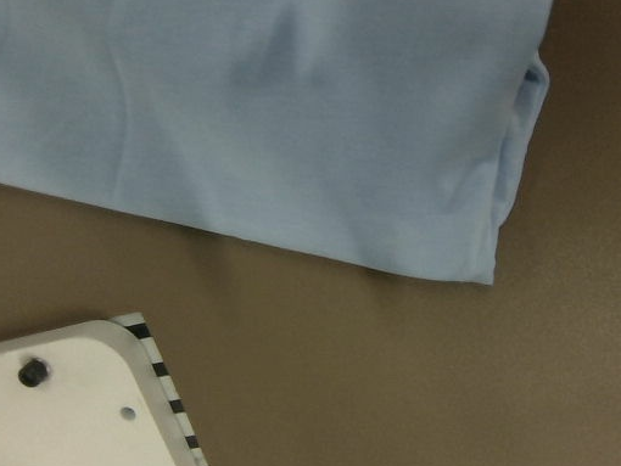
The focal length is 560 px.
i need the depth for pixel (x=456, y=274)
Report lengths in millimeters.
Roughly 251 millimeters.

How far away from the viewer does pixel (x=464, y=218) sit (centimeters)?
Roughly 23.9 centimeters.

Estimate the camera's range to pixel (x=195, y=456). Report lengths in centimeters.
Roughly 33.3 centimeters.

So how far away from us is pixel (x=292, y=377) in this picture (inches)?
Roughly 11.6 inches.

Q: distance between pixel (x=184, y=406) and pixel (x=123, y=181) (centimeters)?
Roughly 13.2 centimeters.

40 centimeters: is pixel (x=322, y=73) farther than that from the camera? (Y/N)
N.

